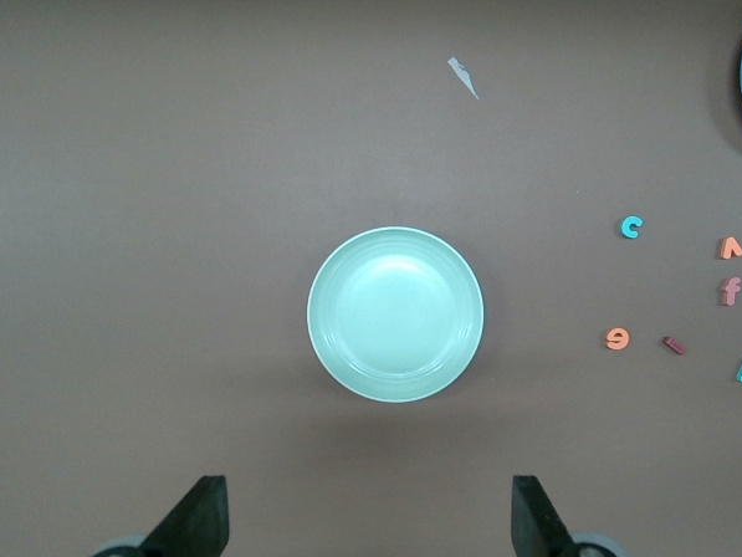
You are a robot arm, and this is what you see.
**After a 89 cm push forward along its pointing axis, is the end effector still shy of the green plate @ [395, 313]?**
no

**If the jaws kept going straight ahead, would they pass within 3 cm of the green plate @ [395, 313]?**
yes

